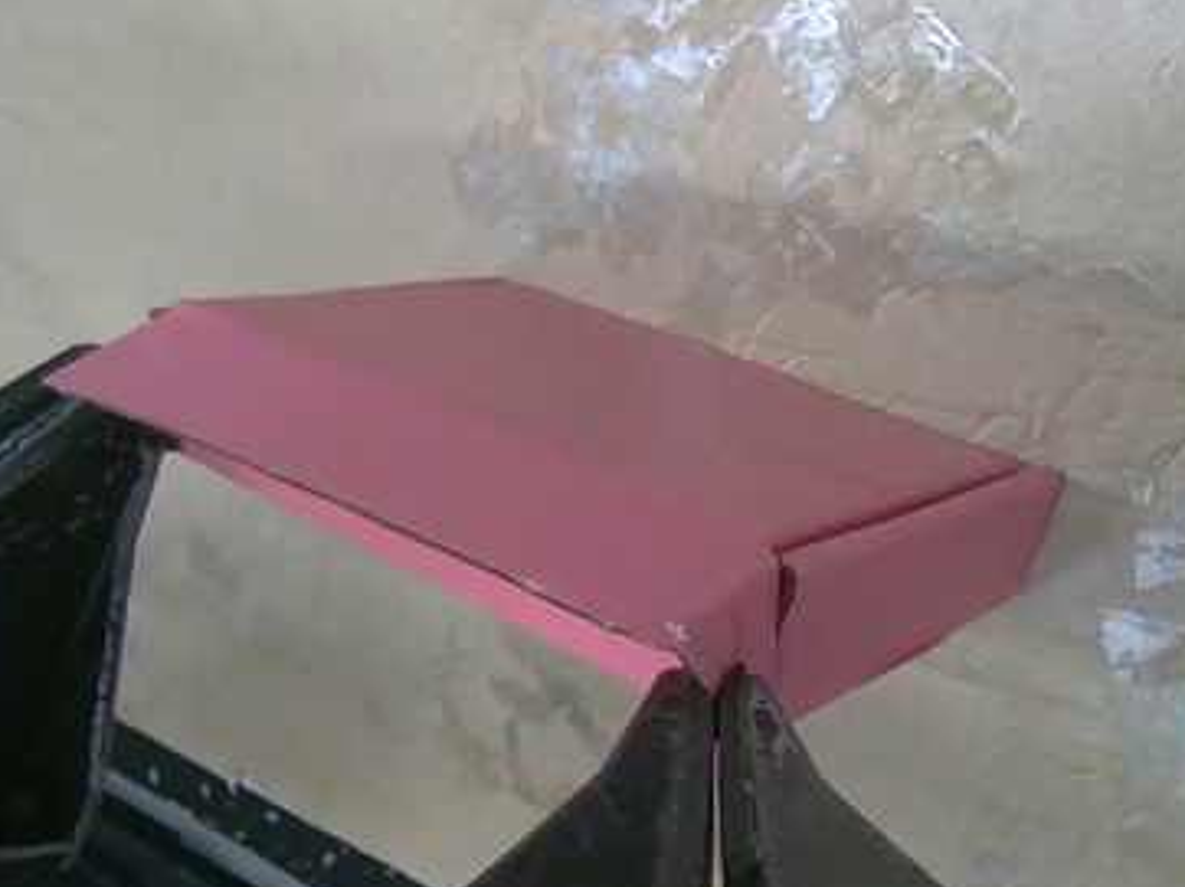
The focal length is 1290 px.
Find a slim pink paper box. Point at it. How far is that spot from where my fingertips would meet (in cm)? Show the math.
Where the fingertips would meet: at (717, 692), depth ≈ 14.9 cm
Slim pink paper box: at (633, 492), depth ≈ 15.8 cm
Ahead = object depth - fingertip depth = 15.8 - 14.9 = 0.9 cm
Right of the fingertips ≈ -1.0 cm
Down from the fingertips ≈ -2.3 cm
Straight-line distance = sqrt(ahead^2 + right^2 + down^2) = sqrt(0.9^2 + (-1.0)^2 + (-2.3)^2) = 2.7 cm
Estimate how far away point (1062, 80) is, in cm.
19.7
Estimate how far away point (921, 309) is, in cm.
22.0
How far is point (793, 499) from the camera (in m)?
0.17
